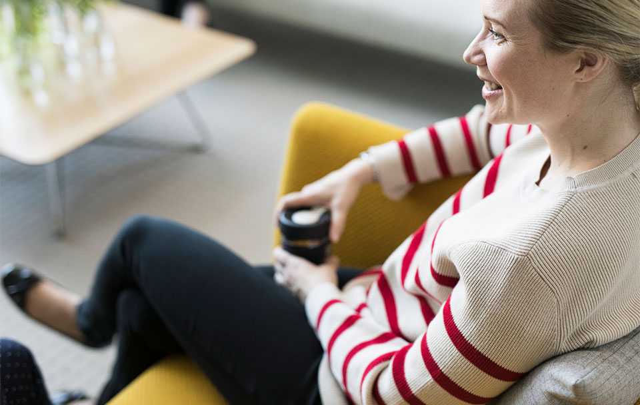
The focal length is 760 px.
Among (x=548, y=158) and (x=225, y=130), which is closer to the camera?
(x=548, y=158)

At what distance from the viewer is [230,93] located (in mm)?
2676

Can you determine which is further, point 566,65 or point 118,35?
point 118,35

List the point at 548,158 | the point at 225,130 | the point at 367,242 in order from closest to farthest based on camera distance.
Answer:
the point at 548,158, the point at 367,242, the point at 225,130

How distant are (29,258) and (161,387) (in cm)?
96

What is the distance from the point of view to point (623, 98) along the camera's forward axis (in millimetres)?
762

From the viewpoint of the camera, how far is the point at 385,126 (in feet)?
4.30

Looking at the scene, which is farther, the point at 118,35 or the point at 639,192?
the point at 118,35

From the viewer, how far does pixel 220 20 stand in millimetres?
3178

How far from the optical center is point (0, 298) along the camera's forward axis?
177cm

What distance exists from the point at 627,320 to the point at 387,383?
27 centimetres

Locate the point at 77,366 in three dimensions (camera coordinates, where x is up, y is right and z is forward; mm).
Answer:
(-348, -517, 1619)

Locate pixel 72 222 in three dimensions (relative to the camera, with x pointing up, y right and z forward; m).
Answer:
(-0.05, -0.66, 2.03)

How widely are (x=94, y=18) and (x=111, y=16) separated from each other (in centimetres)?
34

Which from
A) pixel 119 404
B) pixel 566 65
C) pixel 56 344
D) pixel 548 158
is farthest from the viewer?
pixel 56 344

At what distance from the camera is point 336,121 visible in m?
1.31

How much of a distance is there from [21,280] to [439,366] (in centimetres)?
93

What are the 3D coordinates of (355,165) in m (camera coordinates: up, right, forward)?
(0.06, 0.06, 1.21)

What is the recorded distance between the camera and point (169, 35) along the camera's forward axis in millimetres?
2277

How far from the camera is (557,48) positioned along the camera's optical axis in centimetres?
73

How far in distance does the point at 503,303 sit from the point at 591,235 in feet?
0.35

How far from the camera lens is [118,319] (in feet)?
3.96

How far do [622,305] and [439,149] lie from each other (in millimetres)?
445
